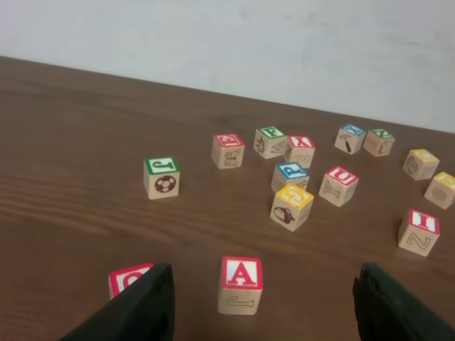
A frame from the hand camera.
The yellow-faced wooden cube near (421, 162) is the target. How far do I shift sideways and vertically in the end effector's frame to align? 210 millimeters to the right / 141 millimeters down.
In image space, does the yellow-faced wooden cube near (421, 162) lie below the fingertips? No.
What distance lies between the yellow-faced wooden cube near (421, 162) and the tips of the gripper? About 431 millimeters.
